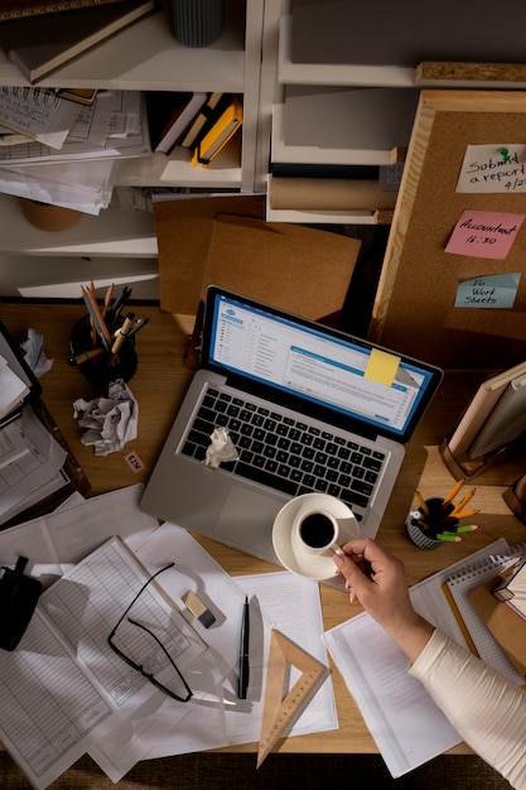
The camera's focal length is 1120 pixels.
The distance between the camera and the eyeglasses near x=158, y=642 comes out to 4 ft.
